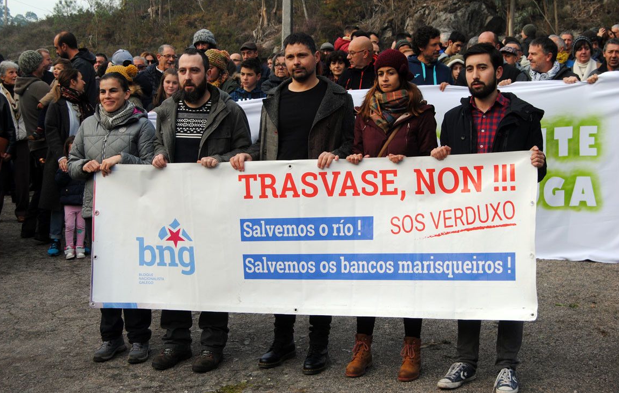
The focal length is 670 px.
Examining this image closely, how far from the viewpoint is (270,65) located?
40.3 feet

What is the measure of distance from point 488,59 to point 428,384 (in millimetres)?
2081

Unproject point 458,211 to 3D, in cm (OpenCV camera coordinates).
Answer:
(94, 10, 425)

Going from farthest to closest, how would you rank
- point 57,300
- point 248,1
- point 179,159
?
1. point 248,1
2. point 57,300
3. point 179,159

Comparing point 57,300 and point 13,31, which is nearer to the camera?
point 57,300

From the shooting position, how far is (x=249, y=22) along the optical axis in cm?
4346

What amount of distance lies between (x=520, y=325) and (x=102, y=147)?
10.6 feet

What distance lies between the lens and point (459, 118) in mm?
4386

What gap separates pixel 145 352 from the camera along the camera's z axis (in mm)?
4911

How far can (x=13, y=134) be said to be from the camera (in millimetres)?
8320

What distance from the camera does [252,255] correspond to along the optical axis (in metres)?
4.65

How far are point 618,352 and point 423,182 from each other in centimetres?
186

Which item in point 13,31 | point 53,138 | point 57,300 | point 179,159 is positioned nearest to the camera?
point 179,159

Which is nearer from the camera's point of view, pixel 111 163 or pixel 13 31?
pixel 111 163

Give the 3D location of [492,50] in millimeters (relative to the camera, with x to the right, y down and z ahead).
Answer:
(1149, -920, 4230)

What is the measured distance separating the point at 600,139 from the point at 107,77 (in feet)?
16.5

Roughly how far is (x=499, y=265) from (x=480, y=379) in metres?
0.76

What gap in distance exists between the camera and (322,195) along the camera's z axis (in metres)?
4.49

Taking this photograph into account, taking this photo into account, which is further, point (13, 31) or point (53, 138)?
point (13, 31)

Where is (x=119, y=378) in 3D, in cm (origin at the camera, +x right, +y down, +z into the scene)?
(-129, 124, 459)

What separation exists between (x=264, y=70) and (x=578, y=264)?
6.65 metres

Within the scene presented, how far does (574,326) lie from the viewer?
5227 millimetres

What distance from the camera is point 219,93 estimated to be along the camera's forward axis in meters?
4.97
